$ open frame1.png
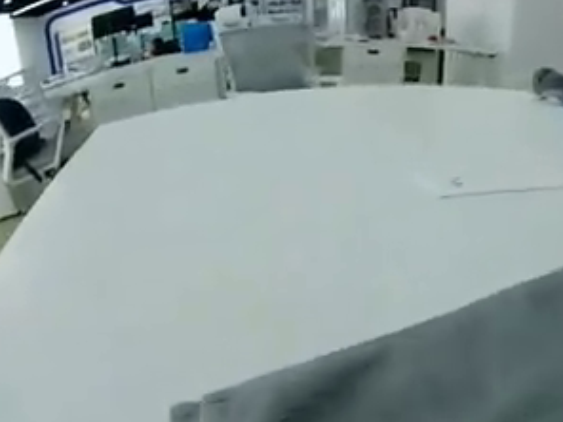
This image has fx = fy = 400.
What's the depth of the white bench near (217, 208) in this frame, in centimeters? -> 36.2 centimeters
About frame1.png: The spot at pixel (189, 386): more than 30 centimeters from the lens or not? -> no
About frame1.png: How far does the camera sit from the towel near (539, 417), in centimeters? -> 14.0 centimeters
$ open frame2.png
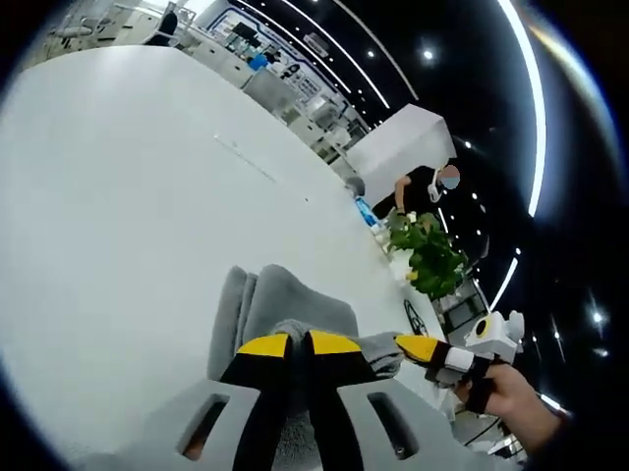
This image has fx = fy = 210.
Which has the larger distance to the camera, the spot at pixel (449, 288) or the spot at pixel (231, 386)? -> the spot at pixel (449, 288)
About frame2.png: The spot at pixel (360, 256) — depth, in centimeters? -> 50.7 centimeters
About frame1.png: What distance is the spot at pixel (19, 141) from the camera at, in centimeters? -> 194.9 centimeters
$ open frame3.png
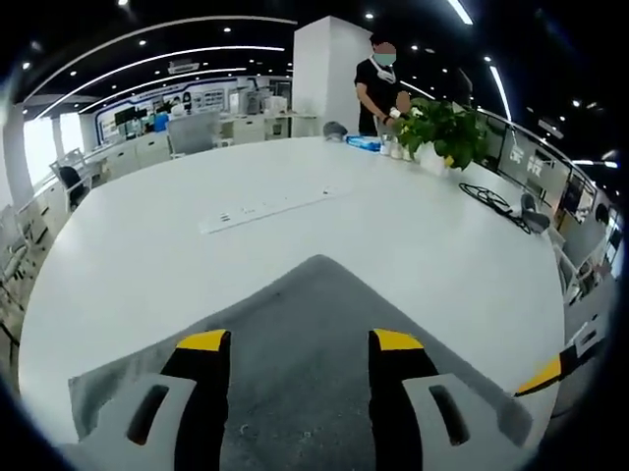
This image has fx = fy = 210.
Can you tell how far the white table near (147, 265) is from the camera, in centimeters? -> 22.4 centimeters
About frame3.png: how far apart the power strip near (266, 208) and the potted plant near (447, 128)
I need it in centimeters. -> 62.9 centimeters
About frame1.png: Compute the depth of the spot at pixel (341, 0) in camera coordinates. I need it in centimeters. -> 323.6 centimeters
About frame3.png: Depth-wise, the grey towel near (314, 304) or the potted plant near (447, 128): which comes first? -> the grey towel
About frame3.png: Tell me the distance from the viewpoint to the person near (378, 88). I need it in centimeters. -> 111.9 centimeters
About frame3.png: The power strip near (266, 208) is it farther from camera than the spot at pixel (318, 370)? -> yes
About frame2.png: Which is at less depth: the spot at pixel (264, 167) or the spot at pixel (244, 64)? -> the spot at pixel (264, 167)
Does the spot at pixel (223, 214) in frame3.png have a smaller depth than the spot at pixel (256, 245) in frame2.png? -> no
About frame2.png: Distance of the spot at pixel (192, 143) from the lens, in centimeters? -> 23.7 centimeters
